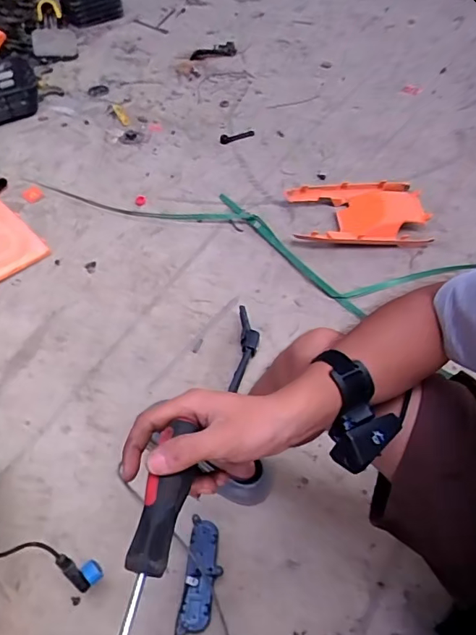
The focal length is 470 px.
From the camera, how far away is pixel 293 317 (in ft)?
3.69

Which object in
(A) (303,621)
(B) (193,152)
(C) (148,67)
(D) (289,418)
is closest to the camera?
(D) (289,418)

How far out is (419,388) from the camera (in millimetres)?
478

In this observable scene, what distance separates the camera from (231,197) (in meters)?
1.46

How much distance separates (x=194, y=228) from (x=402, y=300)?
37.87 inches

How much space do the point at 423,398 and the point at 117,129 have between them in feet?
5.57

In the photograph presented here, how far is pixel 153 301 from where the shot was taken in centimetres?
116.8

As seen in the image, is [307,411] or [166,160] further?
[166,160]

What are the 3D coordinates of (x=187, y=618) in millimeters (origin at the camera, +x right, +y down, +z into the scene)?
(-75, 443, 700)

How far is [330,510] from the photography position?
0.82 metres

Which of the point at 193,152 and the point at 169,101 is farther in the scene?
the point at 169,101

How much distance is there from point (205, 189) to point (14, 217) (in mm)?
563

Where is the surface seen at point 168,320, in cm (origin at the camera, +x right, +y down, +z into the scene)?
(-16.4, 0.6, 112.9)

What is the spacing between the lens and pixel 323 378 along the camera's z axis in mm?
408

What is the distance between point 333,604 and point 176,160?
138.6cm

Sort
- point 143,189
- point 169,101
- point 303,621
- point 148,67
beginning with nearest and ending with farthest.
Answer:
1. point 303,621
2. point 143,189
3. point 169,101
4. point 148,67

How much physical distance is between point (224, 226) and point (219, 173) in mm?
292

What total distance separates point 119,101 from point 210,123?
0.45m

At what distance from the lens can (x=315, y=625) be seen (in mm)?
708

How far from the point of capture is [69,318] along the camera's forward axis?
113.5 centimetres

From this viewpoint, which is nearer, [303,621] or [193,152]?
[303,621]

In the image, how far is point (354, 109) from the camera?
5.909 feet

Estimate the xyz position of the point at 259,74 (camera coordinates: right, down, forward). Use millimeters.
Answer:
(98, -1112, 2158)
